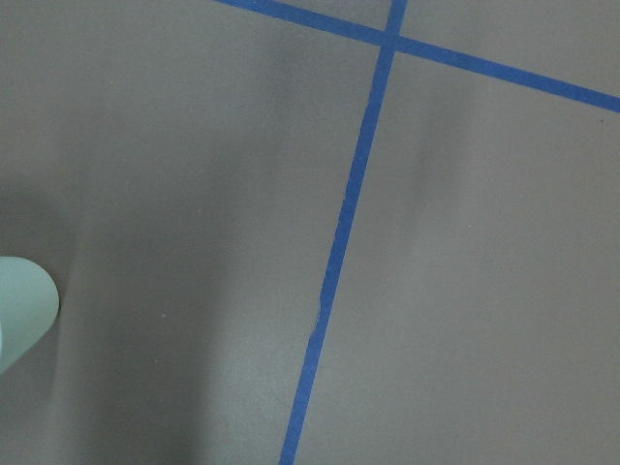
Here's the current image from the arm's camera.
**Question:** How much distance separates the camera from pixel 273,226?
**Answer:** 30.4 cm.

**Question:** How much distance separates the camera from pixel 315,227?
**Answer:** 30.6 cm.

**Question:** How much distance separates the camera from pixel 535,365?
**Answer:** 32.6 cm.

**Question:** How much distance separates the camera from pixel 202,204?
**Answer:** 29.9 cm.

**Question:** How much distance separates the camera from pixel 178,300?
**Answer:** 30.2 cm.

